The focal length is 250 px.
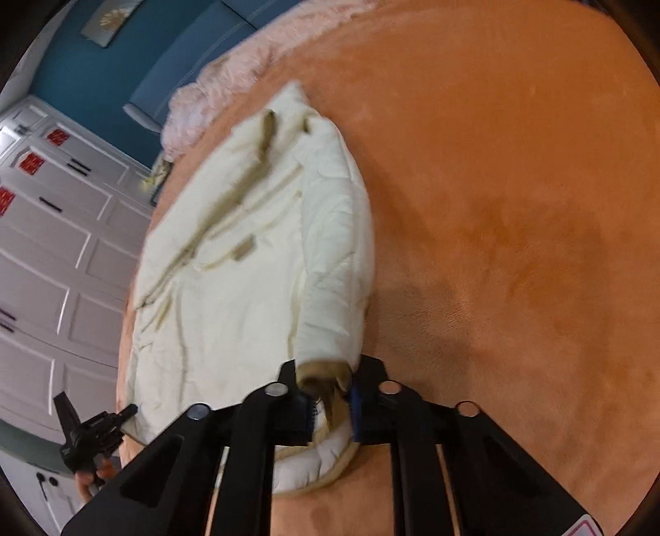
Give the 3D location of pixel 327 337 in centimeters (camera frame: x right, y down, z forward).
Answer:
(-0.1, 2.2, 9.1)

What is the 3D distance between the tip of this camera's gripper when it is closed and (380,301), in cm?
3.9

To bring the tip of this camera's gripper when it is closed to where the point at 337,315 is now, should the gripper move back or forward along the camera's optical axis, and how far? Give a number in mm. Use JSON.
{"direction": "back", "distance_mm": 32}

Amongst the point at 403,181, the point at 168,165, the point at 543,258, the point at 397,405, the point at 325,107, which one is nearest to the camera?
the point at 397,405

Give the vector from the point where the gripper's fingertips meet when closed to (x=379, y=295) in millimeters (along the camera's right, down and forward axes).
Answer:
(27, -26, 18)

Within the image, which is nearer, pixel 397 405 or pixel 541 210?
pixel 397 405

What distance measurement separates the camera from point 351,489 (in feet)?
0.35

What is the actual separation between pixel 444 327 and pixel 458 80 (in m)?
0.24

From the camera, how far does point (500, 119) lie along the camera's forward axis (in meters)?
0.13

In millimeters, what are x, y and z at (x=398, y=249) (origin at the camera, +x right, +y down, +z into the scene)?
(41, -17, 152)

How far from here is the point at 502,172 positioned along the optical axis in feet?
0.41

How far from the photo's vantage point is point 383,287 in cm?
14.9

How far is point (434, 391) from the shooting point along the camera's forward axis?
0.11 meters

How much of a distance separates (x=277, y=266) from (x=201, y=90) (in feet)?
4.34

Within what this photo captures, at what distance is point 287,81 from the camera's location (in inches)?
20.17

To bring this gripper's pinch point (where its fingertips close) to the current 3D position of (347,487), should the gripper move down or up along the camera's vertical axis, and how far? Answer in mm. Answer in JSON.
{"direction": "down", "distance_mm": 84}

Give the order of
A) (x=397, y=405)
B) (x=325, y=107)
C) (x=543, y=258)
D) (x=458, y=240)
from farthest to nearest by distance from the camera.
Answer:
(x=325, y=107) > (x=458, y=240) > (x=543, y=258) > (x=397, y=405)

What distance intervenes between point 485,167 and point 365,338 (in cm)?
13.4

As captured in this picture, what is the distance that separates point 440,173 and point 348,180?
0.07m

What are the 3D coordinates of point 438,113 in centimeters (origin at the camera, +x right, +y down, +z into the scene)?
(9.3, -14.1, 17.4)

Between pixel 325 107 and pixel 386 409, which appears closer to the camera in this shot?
pixel 386 409

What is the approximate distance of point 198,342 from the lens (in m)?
0.24

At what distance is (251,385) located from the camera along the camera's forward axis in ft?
0.57

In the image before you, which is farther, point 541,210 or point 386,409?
point 541,210

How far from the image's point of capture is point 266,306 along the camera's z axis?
19.7 centimetres

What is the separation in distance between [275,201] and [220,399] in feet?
0.63

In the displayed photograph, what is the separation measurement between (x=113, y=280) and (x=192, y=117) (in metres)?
0.99
